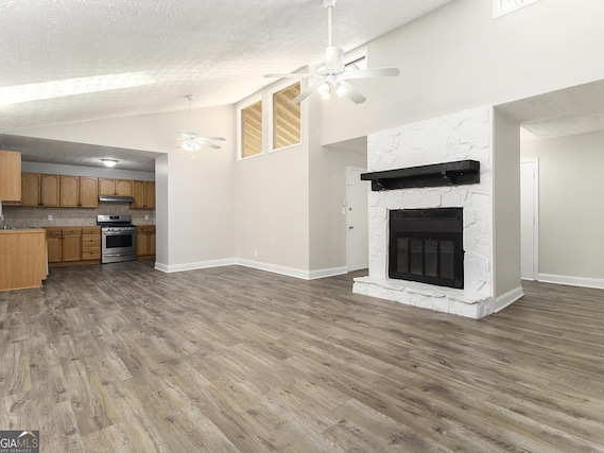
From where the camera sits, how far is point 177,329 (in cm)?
343

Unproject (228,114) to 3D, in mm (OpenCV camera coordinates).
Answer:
(-1712, -2644, 7841)

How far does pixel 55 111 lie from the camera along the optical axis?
15.8 ft

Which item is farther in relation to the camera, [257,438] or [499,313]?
[499,313]

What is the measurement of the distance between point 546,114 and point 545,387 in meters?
3.43

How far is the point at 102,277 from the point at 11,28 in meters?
5.14

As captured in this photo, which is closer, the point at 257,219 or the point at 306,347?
the point at 306,347

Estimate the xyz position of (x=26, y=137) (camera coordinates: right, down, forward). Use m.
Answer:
(-4.60, -1.49, 5.67)

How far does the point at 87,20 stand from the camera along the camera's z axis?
2535 mm

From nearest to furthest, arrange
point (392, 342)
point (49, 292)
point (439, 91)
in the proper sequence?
1. point (392, 342)
2. point (439, 91)
3. point (49, 292)

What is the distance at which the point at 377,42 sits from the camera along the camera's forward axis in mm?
5082

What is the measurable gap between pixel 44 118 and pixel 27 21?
3298 millimetres

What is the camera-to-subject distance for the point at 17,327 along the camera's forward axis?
3546 millimetres

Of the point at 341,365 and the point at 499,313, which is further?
the point at 499,313

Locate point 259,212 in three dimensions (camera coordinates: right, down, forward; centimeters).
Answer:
(-92, -30, 724)

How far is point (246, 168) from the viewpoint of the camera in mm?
7585

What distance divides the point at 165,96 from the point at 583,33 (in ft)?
18.0

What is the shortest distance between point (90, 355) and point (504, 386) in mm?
3155

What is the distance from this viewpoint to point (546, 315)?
372 centimetres

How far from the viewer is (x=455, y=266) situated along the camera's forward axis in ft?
13.5

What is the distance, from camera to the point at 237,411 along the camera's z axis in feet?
6.41

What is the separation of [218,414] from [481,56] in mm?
4537

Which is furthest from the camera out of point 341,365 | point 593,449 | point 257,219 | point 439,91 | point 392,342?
point 257,219
